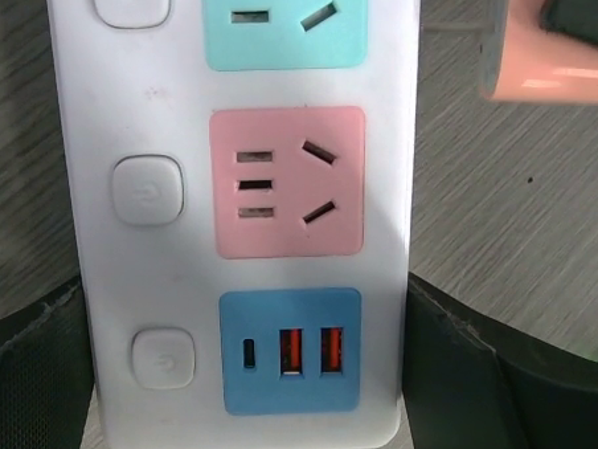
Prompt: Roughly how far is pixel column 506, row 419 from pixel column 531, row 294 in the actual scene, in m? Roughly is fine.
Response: around 0.20 m

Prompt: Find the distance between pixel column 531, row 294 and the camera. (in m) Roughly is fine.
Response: around 0.26 m

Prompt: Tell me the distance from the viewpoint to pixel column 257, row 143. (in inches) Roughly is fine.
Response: around 4 in

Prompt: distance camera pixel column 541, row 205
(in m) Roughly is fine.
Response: around 0.25 m

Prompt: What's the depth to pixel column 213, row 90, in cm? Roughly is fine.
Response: around 11 cm

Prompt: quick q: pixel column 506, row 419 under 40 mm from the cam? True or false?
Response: false

